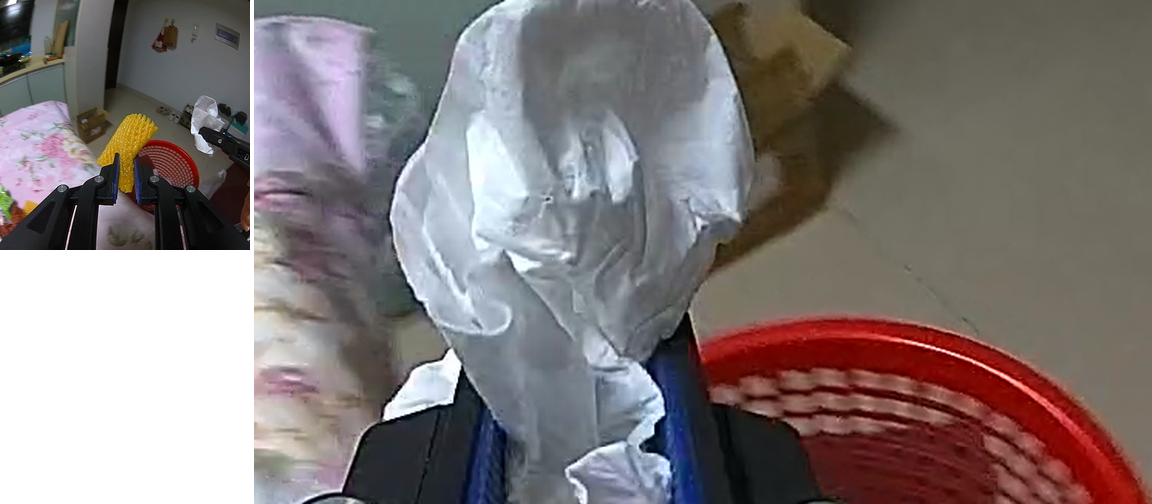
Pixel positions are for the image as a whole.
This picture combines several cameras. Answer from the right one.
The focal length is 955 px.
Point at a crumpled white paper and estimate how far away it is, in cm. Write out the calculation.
Location: (591, 167)
Endpoints: (395, 251), (685, 311)
Size in pixels = sqrt((685 - 395)^2 + (311 - 251)^2) = 296 px
True size ≈ 3.4 cm
Distance = focal length * true size / size in pixels = 955 * 3.4 / 296 = 11.0 cm
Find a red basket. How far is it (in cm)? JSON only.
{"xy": [1055, 415], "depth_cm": 24.9}
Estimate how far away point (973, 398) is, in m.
0.278
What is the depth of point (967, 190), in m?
1.229
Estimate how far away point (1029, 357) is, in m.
0.993
